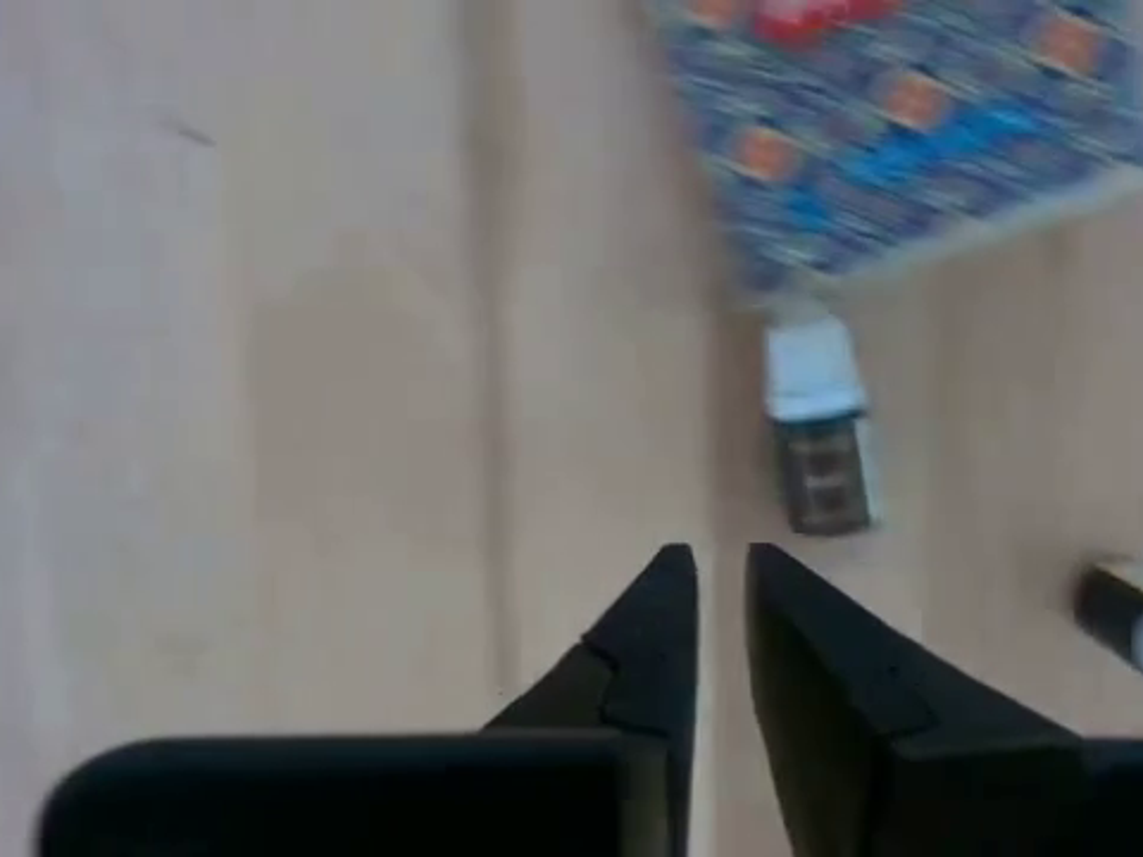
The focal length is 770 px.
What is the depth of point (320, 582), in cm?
16.3
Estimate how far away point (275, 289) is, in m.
0.152
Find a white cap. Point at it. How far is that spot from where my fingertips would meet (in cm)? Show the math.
Where the fingertips would meet: pixel (714, 571), depth ≈ 11.0 cm
White cap: pixel (813, 367), depth ≈ 15.3 cm
Ahead = object depth - fingertip depth = 15.3 - 11.0 = 4.3 cm
Right of the fingertips ≈ 2.4 cm
Down from the fingertips ≈ -3.3 cm
Distance = √(ahead² + right² + down²) = √(4.3² + 2.4² + (-3.3)²) = 5.9 cm
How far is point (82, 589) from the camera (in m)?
0.163
